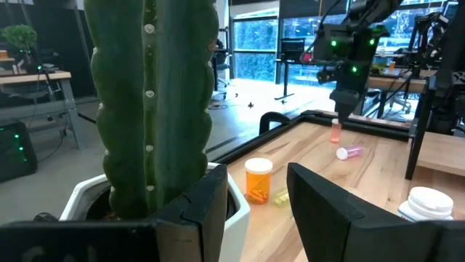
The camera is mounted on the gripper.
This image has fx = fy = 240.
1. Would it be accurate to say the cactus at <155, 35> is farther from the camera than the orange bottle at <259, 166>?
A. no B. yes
A. no
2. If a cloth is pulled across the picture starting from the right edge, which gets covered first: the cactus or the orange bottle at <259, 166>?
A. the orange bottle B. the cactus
A. the orange bottle
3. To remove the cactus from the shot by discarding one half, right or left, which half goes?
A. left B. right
A. left
